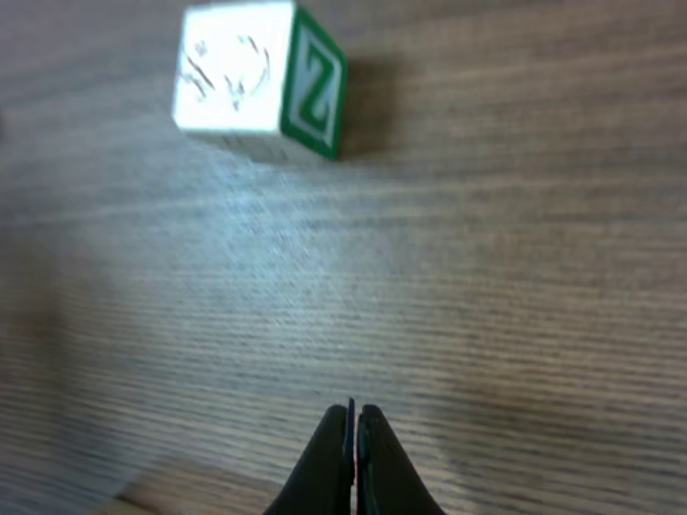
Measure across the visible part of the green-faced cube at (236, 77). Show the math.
Physical size: about 4.1 cm
Opposite edges: (178, 73), (343, 87)
Size in the image = sqrt((343 - 178)^2 + (87 - 73)^2) = 166 px
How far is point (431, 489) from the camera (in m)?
0.12
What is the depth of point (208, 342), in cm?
14.3
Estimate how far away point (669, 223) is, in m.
0.10
